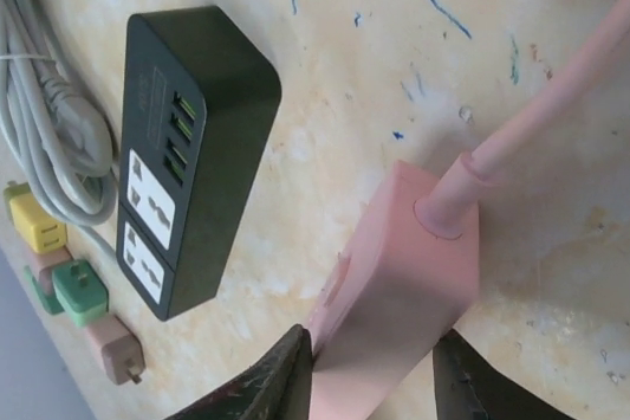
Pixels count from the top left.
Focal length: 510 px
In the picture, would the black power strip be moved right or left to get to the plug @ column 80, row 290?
left

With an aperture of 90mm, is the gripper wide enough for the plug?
Yes.

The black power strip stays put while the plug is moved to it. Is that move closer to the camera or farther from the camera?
closer

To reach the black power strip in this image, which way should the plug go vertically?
up

